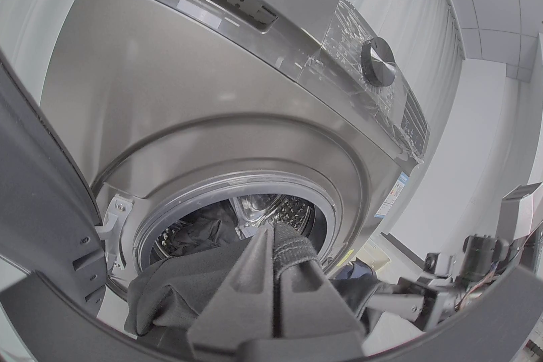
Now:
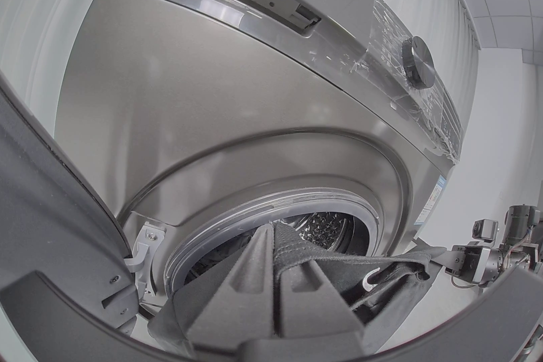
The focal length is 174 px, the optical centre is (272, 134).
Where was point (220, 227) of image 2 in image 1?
[182, 201]
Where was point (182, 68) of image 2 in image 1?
[153, 55]
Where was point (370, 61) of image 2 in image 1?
[325, 57]
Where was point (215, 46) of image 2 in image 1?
[182, 38]
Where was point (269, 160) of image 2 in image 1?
[227, 141]
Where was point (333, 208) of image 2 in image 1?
[287, 191]
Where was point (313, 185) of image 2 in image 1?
[268, 167]
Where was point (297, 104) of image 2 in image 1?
[253, 92]
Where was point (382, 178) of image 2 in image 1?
[339, 168]
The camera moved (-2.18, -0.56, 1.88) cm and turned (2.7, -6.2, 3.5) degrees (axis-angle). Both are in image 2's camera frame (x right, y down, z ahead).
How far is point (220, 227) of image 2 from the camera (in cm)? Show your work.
Match in image 1: (182, 201)
Lens distortion: too large to triangulate
Depth by eye ≈ 14.4 cm
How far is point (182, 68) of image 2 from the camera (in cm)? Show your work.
Match in image 1: (153, 55)
Lens distortion: too large to triangulate
Depth by eye ≈ 10.3 cm
